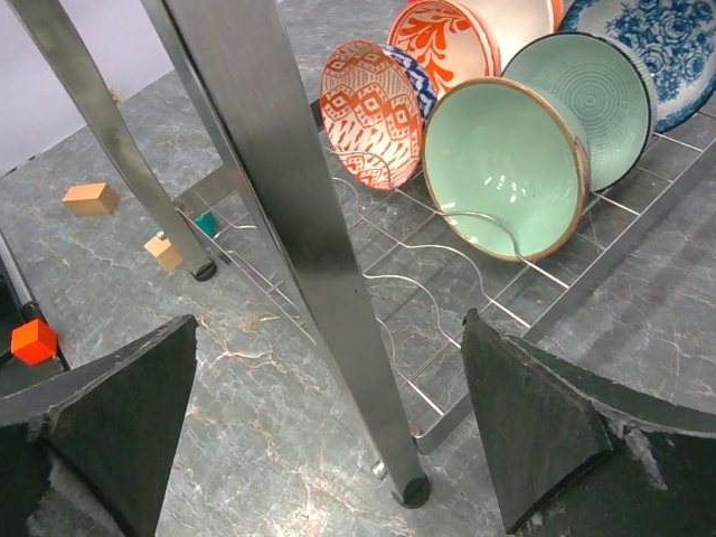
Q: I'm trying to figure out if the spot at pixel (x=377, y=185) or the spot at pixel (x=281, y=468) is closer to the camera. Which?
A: Closer: the spot at pixel (x=281, y=468)
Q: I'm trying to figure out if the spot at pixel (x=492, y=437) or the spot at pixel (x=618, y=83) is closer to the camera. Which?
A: Closer: the spot at pixel (x=492, y=437)
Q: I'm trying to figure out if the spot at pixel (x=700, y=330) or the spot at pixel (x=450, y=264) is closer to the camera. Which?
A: Closer: the spot at pixel (x=700, y=330)
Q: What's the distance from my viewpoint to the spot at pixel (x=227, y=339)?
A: Its depth is about 0.389m.
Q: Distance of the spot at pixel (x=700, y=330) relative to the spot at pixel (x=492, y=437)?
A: Estimated: 0.272m.
